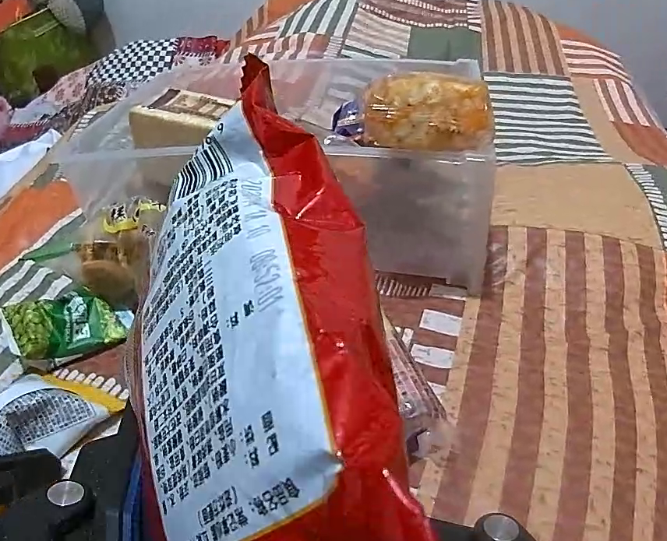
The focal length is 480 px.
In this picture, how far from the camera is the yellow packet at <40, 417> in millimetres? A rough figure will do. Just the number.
159

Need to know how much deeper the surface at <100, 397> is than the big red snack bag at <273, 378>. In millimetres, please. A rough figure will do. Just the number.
123

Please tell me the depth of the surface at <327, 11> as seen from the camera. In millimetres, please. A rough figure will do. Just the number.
646

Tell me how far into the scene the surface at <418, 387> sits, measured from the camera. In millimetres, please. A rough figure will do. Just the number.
167

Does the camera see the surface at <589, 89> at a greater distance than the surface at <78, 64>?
no

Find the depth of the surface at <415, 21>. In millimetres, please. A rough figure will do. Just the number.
665

